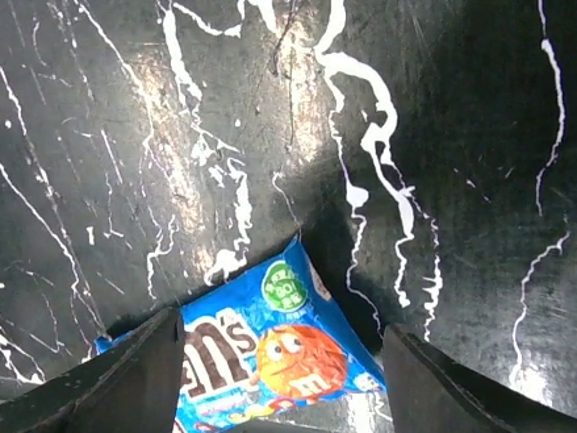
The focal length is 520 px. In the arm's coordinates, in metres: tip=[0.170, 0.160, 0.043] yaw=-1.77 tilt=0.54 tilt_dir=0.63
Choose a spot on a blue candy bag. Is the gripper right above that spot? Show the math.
Blue candy bag: at (271, 345)
Where the gripper would land: (298, 303)
Error right in the image ≈ -0.009 m
Error up in the image ≈ -0.018 m
Image right, in the arm's axes = (cos(yaw), sin(yaw)) = (cos(-1.77), sin(-1.77)) = (-0.198, -0.980)
Image up, in the arm's axes = (-sin(yaw), cos(yaw)) = (0.980, -0.198)
Move = error right × image right + error up × image up = -0.009 × (-0.198, -0.980) + (-0.018) × (0.980, -0.198) = (-0.016, 0.012) m
New position = tip + move = (0.170, 0.160) + (-0.016, 0.012) = (0.154, 0.172) m
Distance to move = √((-0.016)² + 0.012²) = 0.02000 m
Lined up (within 0.02 m)? 0.02000 ≥ 0.02, so no
